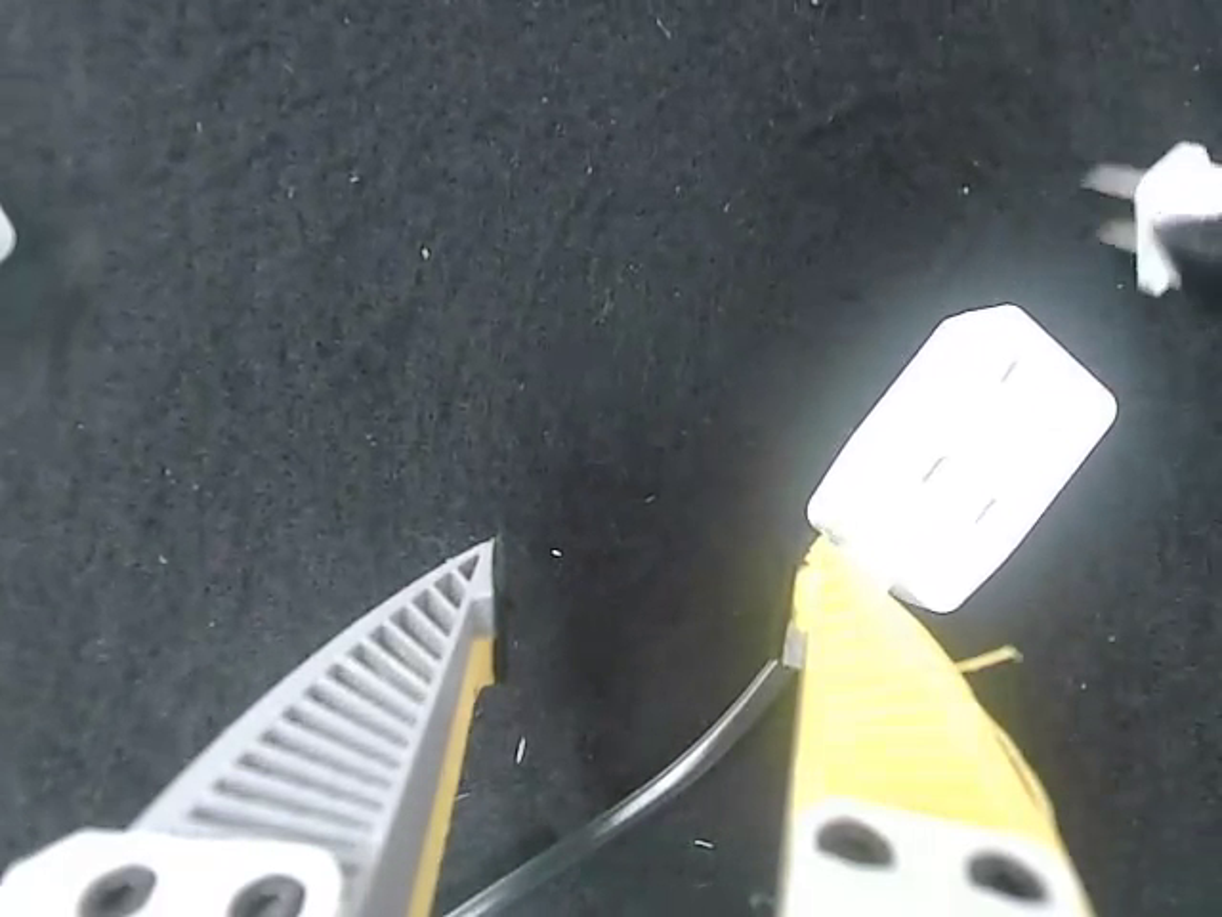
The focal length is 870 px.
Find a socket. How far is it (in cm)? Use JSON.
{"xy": [965, 461], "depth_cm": 14.8}
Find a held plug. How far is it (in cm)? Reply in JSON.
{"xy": [1175, 214], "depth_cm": 15.5}
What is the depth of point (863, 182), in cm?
16.9
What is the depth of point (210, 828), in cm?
7.2
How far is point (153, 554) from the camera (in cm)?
14.6
